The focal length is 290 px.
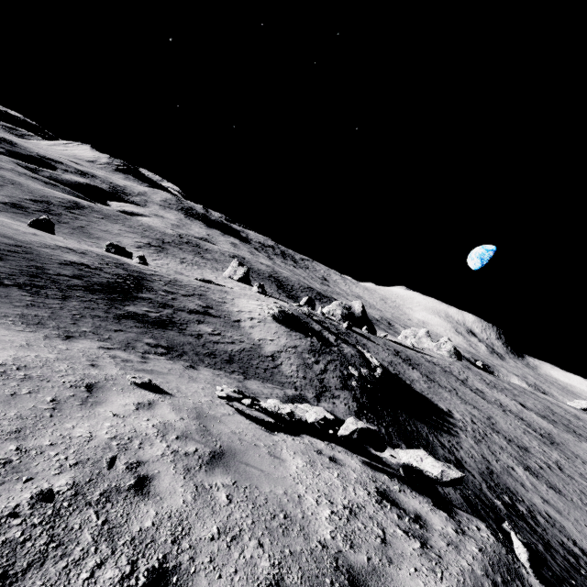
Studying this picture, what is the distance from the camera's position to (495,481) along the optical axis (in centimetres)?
2067

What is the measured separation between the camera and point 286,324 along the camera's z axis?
27953 mm

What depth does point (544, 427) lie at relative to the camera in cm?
4894

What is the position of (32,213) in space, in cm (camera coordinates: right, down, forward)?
(-4234, -1302, 4762)

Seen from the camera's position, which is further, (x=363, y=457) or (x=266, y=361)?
(x=266, y=361)

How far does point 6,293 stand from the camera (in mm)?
9562

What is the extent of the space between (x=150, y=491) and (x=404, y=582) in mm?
3220

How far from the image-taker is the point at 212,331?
58.2ft

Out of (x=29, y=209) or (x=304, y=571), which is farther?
(x=29, y=209)

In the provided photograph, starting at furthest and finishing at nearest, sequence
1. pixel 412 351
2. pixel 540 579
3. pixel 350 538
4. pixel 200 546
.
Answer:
pixel 412 351 > pixel 540 579 > pixel 350 538 > pixel 200 546

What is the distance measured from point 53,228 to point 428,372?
56.2m

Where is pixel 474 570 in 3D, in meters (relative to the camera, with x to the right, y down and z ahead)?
(2.42, 3.70, 3.92)

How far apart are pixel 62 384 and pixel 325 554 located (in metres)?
5.10

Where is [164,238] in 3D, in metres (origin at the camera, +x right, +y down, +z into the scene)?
(-34.69, -14.94, 79.00)

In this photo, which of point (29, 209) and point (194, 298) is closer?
point (194, 298)

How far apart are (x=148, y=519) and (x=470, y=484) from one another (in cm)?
2109

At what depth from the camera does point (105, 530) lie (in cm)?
289

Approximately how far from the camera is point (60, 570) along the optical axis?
2.41m

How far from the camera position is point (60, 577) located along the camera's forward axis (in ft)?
7.75

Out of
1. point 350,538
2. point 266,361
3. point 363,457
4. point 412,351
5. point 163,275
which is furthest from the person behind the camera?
point 412,351

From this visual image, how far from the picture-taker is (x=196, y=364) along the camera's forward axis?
1222 centimetres

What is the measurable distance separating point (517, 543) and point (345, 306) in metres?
66.5

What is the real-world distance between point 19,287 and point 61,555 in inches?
450
